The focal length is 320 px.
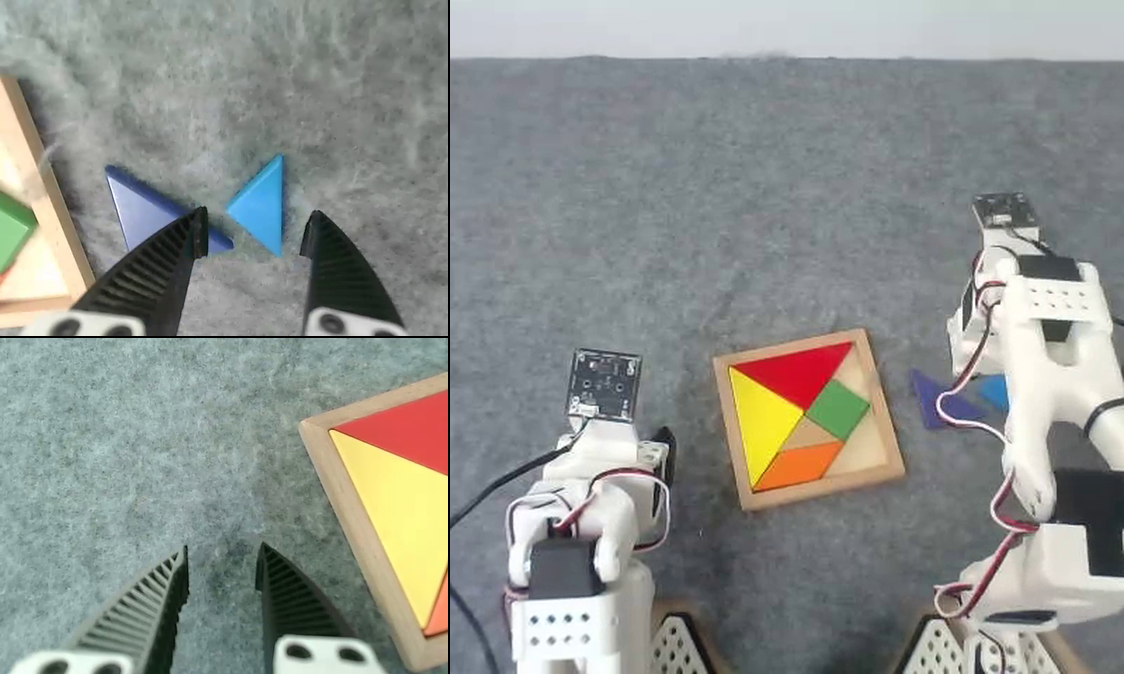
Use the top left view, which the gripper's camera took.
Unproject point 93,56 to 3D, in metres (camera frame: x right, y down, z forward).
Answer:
(-0.049, -0.042, 0.124)

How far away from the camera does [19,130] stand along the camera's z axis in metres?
0.126

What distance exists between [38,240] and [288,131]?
12.8 centimetres

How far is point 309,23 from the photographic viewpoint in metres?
0.118

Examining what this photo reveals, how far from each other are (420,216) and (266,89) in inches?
3.64

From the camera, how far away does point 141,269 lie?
91 millimetres

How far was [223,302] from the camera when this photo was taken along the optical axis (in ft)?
0.550

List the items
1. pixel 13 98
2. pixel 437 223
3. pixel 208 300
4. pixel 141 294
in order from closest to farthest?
1. pixel 141 294
2. pixel 13 98
3. pixel 437 223
4. pixel 208 300

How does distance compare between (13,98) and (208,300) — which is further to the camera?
(208,300)

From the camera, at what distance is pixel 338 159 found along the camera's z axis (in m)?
0.137

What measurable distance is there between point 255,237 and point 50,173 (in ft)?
0.318

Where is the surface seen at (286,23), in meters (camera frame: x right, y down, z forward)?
(0.024, -0.052, 0.119)

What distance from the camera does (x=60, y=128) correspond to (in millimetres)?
135

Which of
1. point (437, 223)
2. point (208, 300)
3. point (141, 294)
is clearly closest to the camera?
point (141, 294)

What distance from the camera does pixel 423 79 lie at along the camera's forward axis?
12.4cm

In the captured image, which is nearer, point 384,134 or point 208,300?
point 384,134

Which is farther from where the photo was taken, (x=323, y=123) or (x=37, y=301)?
(x=37, y=301)

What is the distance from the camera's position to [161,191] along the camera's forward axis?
14.6 centimetres

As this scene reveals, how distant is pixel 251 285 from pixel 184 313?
4.1 centimetres

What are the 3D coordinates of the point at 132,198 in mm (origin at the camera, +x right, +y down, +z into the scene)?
(-39, 15, 139)

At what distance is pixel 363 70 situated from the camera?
124mm

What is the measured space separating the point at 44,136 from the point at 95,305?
0.087m

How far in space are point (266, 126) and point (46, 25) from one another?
0.094m
